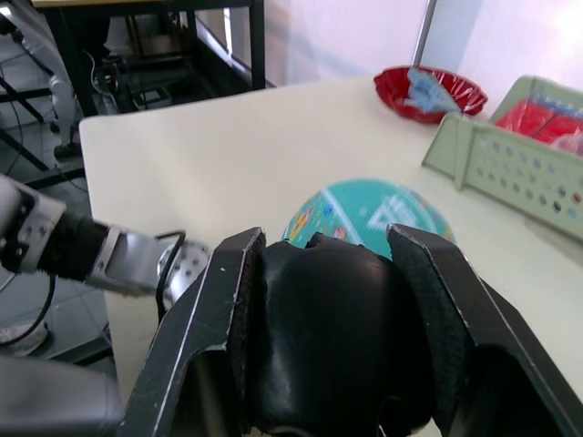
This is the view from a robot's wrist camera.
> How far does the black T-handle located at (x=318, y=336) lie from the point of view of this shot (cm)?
The black T-handle located at (x=318, y=336) appears at a camera distance of 6.7 cm.
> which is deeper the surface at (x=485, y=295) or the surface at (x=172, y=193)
Comparing the surface at (x=485, y=295) with the surface at (x=172, y=193), the object at greater depth is the surface at (x=172, y=193).
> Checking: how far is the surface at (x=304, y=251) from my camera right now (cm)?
The estimated depth of the surface at (x=304, y=251) from the camera is 8.1 cm.
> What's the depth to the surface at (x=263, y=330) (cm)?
The surface at (x=263, y=330) has a depth from the camera of 7.0 cm.
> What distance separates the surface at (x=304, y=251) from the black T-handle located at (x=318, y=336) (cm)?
The black T-handle located at (x=318, y=336) lies at a distance from the surface at (x=304, y=251) of about 2.0 cm.
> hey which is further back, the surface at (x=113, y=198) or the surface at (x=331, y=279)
Measured from the camera, the farther of the surface at (x=113, y=198) and the surface at (x=331, y=279) is the surface at (x=113, y=198).
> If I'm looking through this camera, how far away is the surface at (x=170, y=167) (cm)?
The depth of the surface at (x=170, y=167) is 60.1 cm.
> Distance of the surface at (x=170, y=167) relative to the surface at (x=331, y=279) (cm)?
The segment joining the surface at (x=331, y=279) and the surface at (x=170, y=167) has a length of 57.8 cm.
